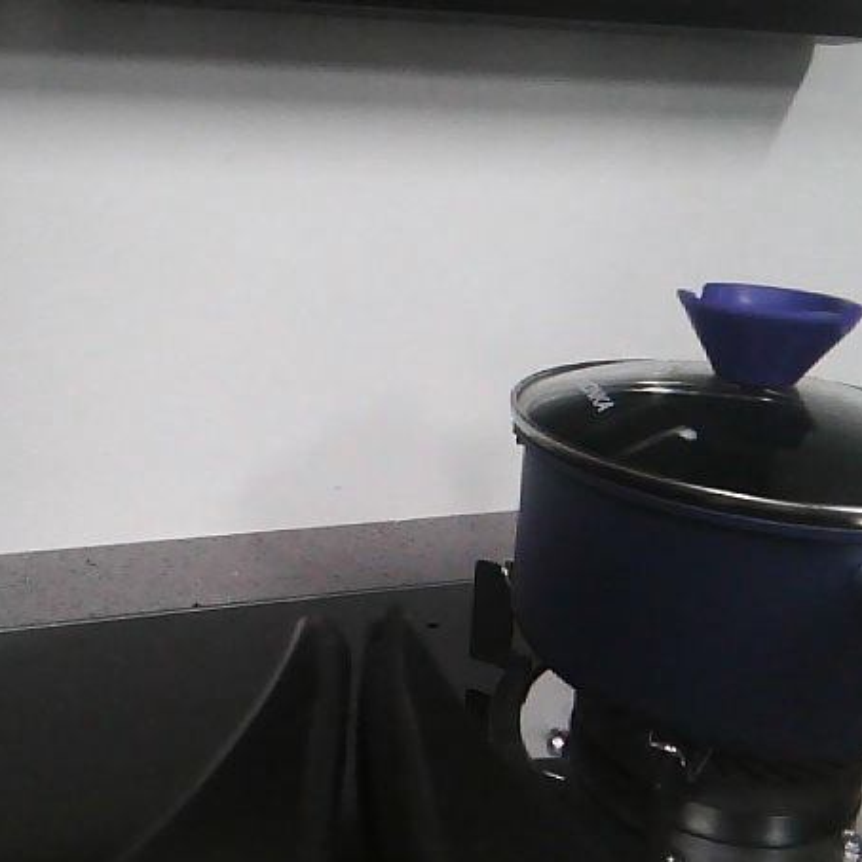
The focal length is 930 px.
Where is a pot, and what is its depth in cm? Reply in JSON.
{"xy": [739, 559], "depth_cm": 27.2}
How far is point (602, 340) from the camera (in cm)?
61.6
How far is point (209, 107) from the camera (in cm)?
50.6
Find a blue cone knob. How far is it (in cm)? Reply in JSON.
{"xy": [764, 333], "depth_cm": 30.4}
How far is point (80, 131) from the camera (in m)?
0.491
